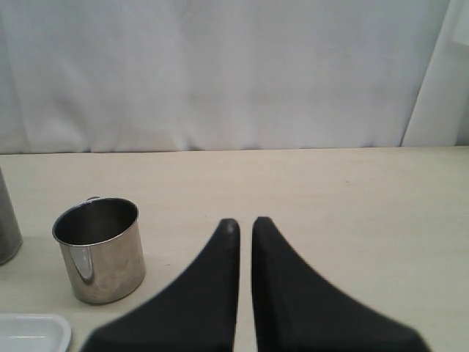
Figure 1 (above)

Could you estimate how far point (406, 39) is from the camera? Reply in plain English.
Close to 63.5 cm.
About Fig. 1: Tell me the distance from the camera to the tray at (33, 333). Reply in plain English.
Maybe 34.4 cm.
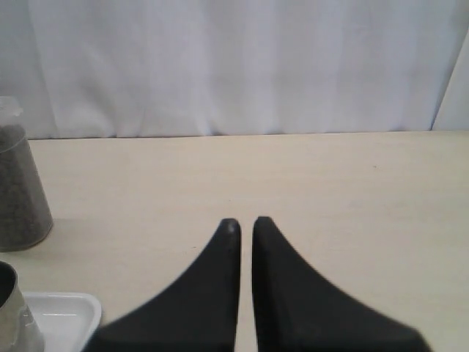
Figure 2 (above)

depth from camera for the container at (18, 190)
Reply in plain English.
That's 41.6 cm.
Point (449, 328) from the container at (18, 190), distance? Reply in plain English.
Around 46.3 cm.
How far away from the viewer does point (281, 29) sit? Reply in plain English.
I'd estimate 62.1 cm.
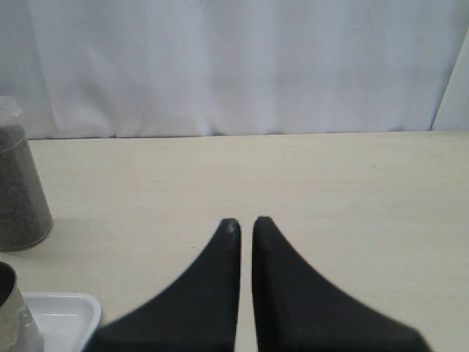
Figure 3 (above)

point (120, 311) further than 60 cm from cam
No
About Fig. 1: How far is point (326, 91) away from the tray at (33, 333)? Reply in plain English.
It's about 57.1 cm.
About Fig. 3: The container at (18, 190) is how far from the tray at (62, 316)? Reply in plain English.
About 15.5 cm.
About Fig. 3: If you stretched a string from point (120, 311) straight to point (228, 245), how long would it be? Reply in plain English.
About 31.4 cm apart.
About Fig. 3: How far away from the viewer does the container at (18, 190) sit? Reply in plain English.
About 41.6 cm.
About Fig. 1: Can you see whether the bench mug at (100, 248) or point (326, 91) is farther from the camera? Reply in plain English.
Point (326, 91), it's more distant.
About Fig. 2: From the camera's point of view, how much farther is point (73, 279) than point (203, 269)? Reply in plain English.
by 31.8 cm
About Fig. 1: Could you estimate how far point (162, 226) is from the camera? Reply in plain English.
Depth: 50.0 cm.
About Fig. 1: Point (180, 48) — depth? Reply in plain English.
Estimated at 63.4 cm.
